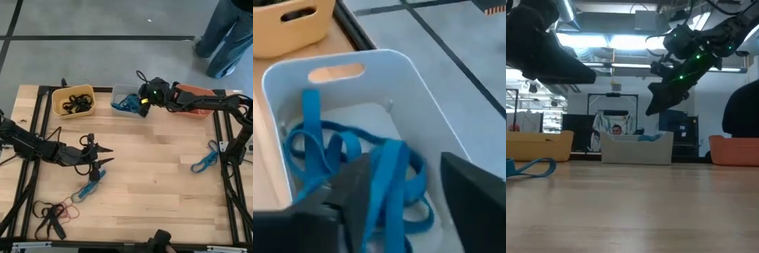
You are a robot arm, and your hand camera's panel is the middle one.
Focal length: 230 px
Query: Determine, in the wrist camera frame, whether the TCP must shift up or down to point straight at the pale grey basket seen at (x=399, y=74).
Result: Up
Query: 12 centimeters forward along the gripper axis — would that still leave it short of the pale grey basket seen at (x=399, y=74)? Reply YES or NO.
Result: YES
